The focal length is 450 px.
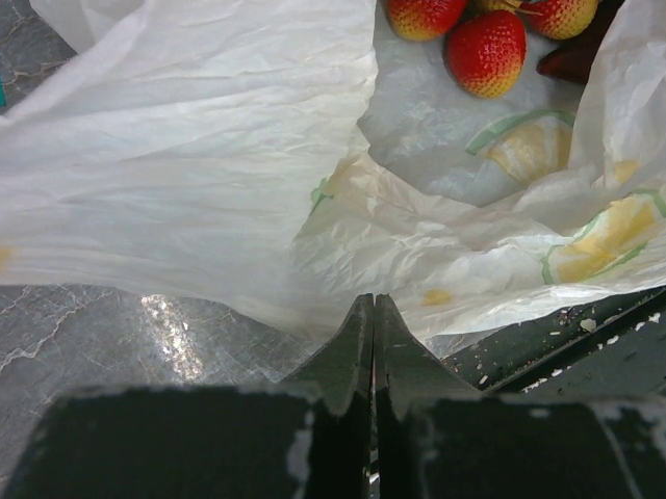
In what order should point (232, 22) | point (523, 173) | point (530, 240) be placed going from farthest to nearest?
point (523, 173), point (530, 240), point (232, 22)

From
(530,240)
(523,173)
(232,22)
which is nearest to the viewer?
(232,22)

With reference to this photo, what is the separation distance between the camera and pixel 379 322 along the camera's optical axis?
0.117 m

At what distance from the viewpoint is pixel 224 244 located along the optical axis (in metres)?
0.155

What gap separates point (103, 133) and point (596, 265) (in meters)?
0.177

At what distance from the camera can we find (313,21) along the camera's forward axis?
0.452 feet

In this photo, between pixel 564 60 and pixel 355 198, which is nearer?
pixel 355 198

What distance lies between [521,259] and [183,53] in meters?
0.137

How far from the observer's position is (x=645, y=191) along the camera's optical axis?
6.55 inches

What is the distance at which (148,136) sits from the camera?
5.57 inches

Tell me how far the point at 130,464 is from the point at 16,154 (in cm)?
14.2

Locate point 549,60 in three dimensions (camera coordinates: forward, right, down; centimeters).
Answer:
(22.8, 11.5, -10.1)

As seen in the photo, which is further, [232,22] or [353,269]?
[353,269]

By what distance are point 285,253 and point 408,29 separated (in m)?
0.122

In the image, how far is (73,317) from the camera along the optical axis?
195 mm

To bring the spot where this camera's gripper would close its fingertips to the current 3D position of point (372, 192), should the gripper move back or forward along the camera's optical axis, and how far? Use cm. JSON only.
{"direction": "forward", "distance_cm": 3.1}

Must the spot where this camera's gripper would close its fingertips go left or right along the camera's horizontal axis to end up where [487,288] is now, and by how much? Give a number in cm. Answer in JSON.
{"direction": "right", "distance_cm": 4.7}

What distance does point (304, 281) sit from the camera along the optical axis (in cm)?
17.1

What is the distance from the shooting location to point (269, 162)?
0.148 metres

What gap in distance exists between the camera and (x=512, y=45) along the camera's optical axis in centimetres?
19.6

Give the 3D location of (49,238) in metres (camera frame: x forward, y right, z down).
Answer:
(0.151, -0.089, -0.003)

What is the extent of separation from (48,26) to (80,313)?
0.118 meters

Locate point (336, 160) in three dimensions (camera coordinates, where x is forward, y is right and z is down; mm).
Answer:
(151, 2, -30)

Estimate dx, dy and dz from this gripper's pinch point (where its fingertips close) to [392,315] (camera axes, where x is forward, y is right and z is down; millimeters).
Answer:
(-26, 3, -1)

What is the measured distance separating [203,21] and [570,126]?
7.31 inches

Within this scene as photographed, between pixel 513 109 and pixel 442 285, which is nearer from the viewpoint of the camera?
pixel 442 285

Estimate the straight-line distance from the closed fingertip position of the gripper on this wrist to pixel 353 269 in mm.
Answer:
27
